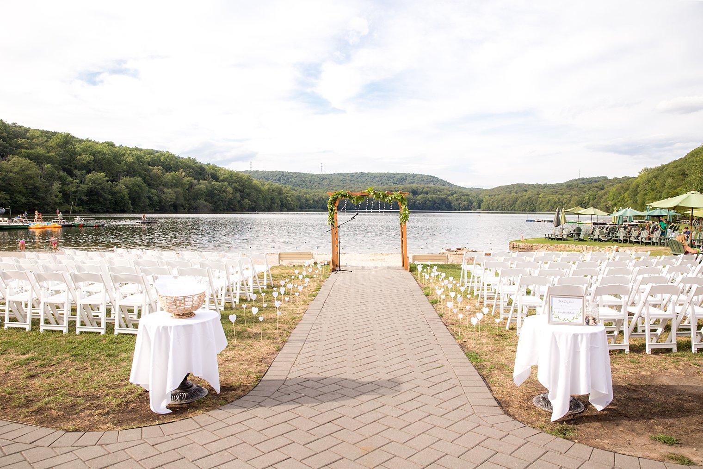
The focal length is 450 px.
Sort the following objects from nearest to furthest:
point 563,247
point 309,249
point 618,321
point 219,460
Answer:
point 219,460 → point 618,321 → point 563,247 → point 309,249

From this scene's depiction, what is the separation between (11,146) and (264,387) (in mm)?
79219

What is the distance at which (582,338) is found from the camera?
3404mm

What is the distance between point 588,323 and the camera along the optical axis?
11.9 ft

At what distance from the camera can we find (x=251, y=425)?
3387mm

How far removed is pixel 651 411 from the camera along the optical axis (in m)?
3.68

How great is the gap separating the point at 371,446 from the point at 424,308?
15.2ft

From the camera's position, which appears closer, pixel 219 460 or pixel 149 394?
pixel 219 460

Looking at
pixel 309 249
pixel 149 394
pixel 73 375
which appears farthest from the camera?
pixel 309 249

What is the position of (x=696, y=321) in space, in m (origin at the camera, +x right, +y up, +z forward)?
(4.15, -1.04, 5.37)

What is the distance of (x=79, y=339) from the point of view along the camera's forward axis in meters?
5.81

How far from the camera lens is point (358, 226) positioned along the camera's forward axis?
61094 mm

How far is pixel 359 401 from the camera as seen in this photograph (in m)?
3.79

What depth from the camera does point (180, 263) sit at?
783cm

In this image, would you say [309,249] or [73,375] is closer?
[73,375]

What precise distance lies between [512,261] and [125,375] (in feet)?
24.3

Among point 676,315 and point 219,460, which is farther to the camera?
point 676,315

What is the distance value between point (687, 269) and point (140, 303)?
8350 mm

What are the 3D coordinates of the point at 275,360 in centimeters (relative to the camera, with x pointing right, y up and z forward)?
(-83, -138, 490)

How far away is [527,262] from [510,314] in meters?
1.89

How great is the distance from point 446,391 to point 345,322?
110 inches

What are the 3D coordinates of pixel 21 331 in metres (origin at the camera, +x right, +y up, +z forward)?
(-4.57, -1.35, 6.18)

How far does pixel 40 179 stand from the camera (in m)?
63.3
